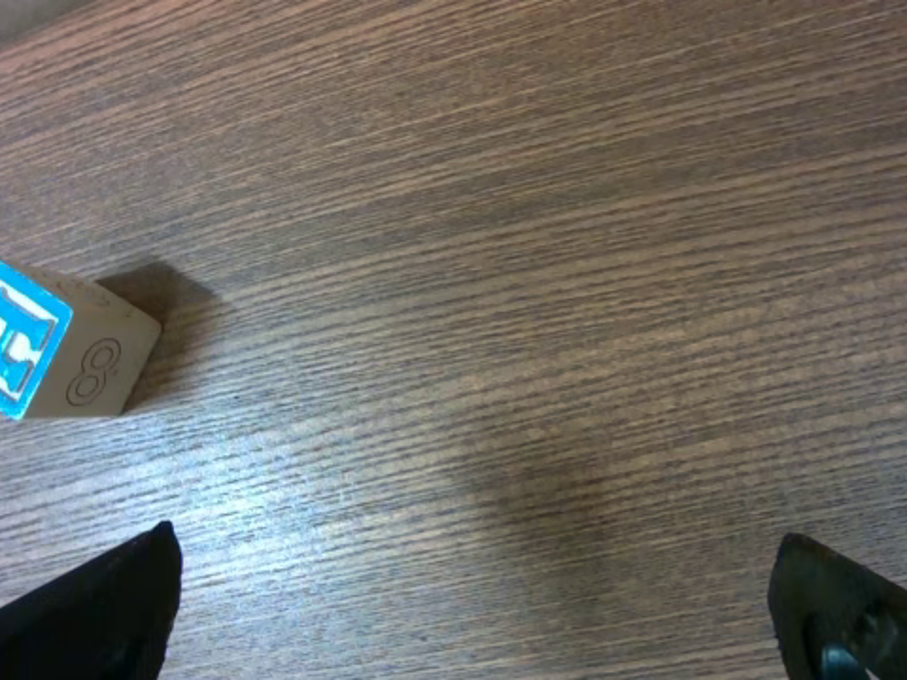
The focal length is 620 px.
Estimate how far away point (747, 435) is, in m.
0.138
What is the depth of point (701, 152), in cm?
14.6
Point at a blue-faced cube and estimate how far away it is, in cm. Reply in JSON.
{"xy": [51, 340], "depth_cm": 14.1}
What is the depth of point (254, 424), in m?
0.161
